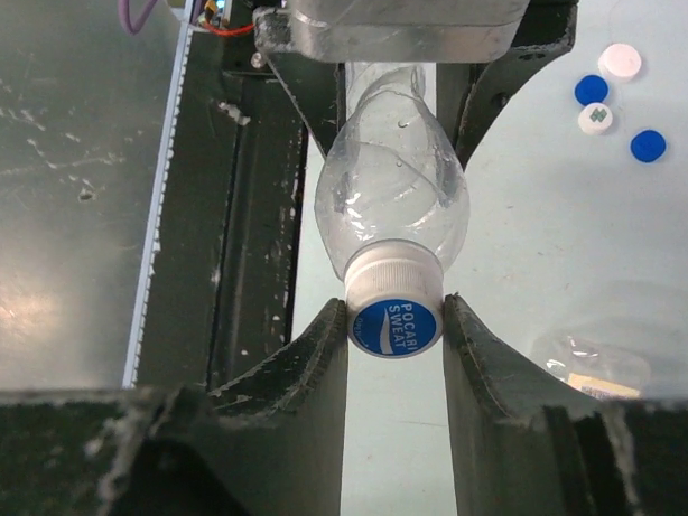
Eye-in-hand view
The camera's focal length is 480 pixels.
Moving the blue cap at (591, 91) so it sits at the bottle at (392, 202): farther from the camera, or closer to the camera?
closer

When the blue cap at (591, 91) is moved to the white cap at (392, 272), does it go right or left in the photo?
left

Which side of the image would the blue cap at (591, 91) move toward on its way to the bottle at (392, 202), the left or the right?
left

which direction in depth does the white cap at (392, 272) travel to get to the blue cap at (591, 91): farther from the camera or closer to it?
farther

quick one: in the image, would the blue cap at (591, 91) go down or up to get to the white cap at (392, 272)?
down

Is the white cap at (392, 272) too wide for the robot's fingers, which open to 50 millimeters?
nope

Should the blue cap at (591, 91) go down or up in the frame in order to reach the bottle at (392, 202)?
down

